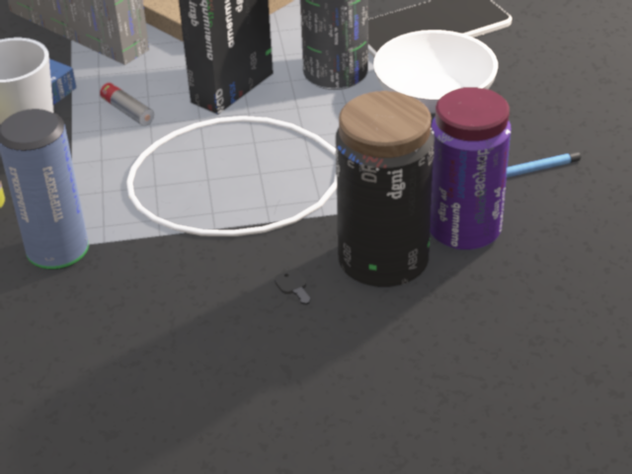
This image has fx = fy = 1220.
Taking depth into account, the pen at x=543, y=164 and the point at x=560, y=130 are sixty-five millimetres apart.
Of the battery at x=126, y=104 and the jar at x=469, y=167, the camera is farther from the battery.
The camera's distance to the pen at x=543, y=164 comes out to one thousand one hundred eight millimetres.
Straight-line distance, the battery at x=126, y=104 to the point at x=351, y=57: two hundred twenty-two millimetres.
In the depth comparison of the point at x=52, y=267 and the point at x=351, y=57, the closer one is the point at x=52, y=267.
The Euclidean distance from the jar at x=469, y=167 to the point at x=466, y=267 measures ninety-five millimetres.
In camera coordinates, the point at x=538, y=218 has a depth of one thousand sixty-three millimetres.
